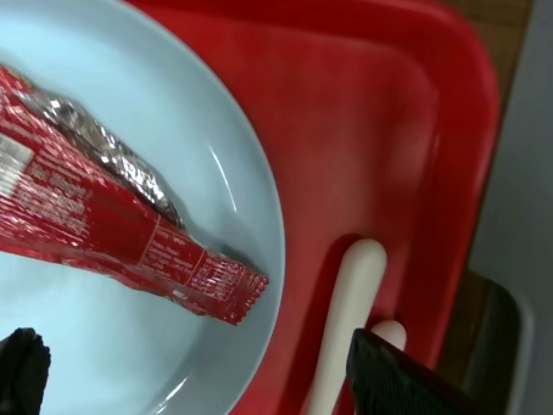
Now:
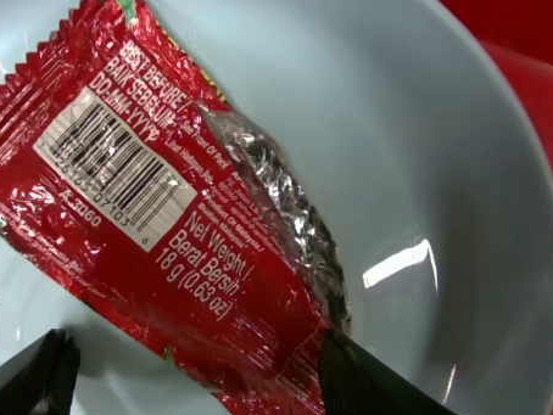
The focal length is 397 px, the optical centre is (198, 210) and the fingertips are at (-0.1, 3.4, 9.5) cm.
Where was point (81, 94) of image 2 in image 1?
out of view
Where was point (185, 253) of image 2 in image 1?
[37, 192]
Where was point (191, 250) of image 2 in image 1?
[40, 189]
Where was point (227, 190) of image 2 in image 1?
[53, 143]
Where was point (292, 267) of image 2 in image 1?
[118, 182]
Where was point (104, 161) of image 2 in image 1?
out of view
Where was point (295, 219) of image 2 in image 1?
[108, 149]
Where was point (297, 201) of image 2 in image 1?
[105, 137]
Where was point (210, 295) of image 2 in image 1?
[65, 217]
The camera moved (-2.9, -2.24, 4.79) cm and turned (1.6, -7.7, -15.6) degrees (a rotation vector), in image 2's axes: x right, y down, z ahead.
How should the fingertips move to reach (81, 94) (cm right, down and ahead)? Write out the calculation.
Same point in image 1: out of view, so can't triangulate
Depth by eye ~ 8.2 cm
Right of the camera = (x - centre x) * depth / focal length = (81 - 198) * 8.2 / 397 = -2.4 cm
Down from the camera = (y - centre y) * depth / focal length = (94 - 210) * 8.2 / 397 = -2.4 cm
Offset = (right, down, depth) - fingertips = (-2.4, -2.4, 8.2) - (-0.1, 3.4, 9.5) = (-2.3, -5.8, -1.3) cm
Between the fingers? no
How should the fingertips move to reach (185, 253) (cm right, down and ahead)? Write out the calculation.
Same point in image 1: (37, 192)
Lens distortion: small
Without the rotation = (37, 192) rotated by (-1.6, 7.7, 15.6) degrees = (105, 170)
Disparity in y = 170 - 253 = -83 px
Pixels from centre = 170 - 210 = -40 px
Depth = (focal length * move down - pixels from centre * move ahead) / disparity = (397 * (-2.24) - (-40) * 4.79) / (-83) = (-889.28 - (-191.6)) / (-83) = -697.68 / (-83) = 8.4 cm
Right of the camera = (x - centre x) * depth / focal length = (185 - 198) * 8.4 / 397 = -0.3 cm
Down from the camera = (y - centre y) * depth / focal length = (253 - 210) * 8.4 / 397 = 0.9 cm
Offset = (right, down, depth) - fingertips = (-0.3, 0.9, 8.4) - (-0.1, 3.4, 9.5) = (-0.2, -2.5, -1.1) cm
Between the fingers? no
